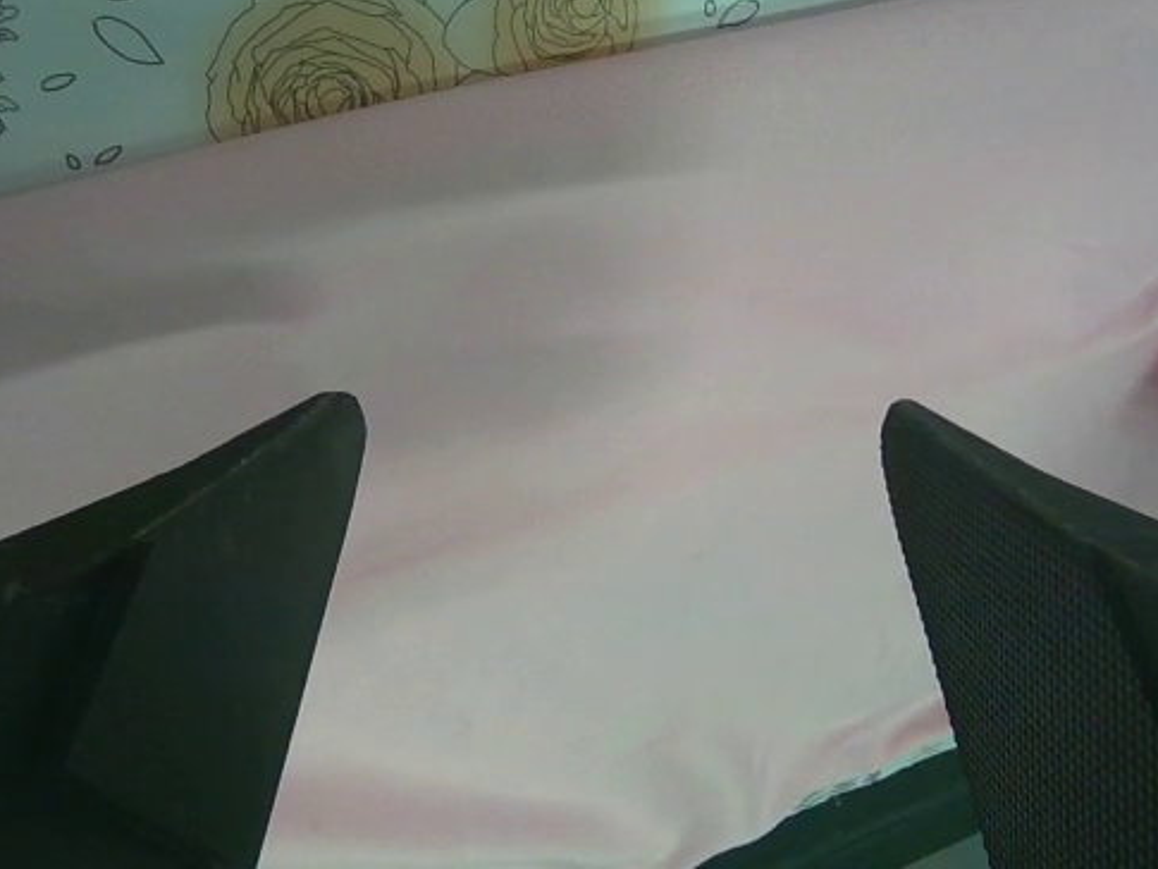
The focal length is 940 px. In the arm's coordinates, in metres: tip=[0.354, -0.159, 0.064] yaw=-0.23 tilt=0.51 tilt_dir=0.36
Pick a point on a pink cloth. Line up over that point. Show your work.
Pink cloth: pixel (629, 297)
Going straight down, the gripper lands at: (516, 274)
Offset right in the picture ≈ 0.024 m
Offset up in the picture ≈ -0.012 m
Picture right, in the arm's axes = (cos(yaw), sin(yaw)) = (cos(-0.23), sin(-0.23)) = (0.974, -0.228)
Picture up, in the arm's axes = (-sin(yaw), cos(yaw)) = (0.228, 0.974)
Move = offset right × picture right + offset up × picture up = 0.024 × (0.974, -0.228) + (-0.012) × (0.228, 0.974) = (0.021, -0.017) m
Target = tip + move = (0.354, -0.159) + (0.021, -0.017) = (0.375, -0.176) m
Distance to move = √(0.021² + (-0.017)²) = 0.027 m
Already lined up (within 0.02 m)? 0.027 ≥ 0.02, so no
